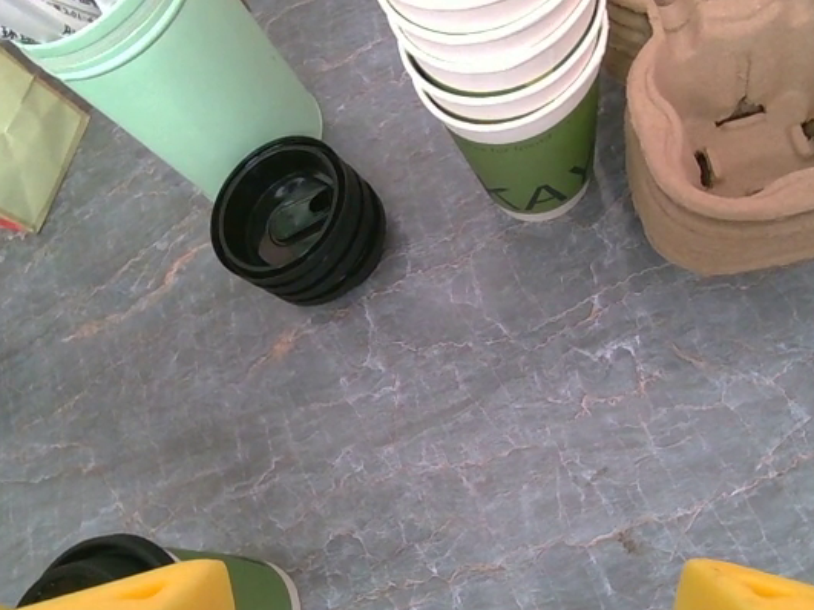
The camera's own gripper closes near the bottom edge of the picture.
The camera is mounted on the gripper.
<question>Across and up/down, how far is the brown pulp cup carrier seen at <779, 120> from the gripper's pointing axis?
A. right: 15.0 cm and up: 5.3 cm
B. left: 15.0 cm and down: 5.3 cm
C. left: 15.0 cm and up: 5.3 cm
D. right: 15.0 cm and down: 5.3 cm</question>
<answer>A.</answer>
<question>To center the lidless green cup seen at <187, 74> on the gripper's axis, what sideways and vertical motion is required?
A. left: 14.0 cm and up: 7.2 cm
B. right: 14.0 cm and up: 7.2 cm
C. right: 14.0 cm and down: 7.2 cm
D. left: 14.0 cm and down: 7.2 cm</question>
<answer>A.</answer>
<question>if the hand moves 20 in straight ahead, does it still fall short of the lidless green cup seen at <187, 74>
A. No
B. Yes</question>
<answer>A.</answer>
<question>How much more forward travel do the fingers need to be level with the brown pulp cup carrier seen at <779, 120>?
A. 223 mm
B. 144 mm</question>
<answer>A.</answer>
